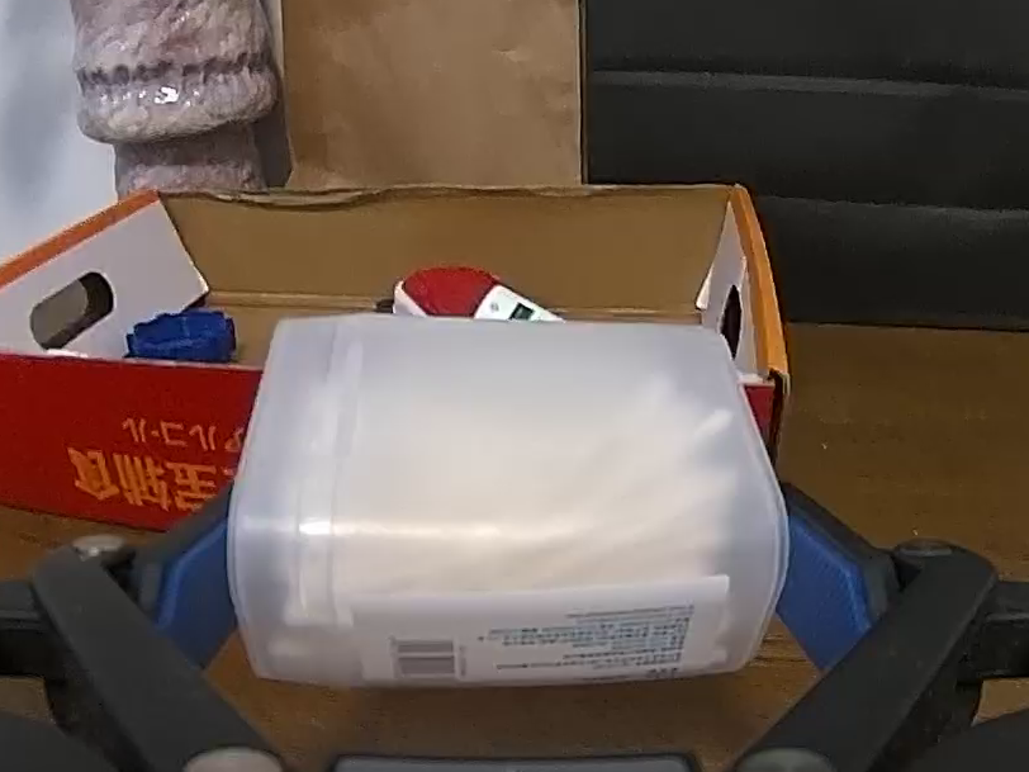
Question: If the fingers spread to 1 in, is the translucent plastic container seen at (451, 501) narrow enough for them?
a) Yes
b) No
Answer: b) No

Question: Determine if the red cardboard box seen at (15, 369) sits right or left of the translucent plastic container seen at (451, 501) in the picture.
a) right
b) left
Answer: b) left

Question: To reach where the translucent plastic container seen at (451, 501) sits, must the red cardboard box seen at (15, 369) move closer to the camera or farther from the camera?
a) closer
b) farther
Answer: a) closer

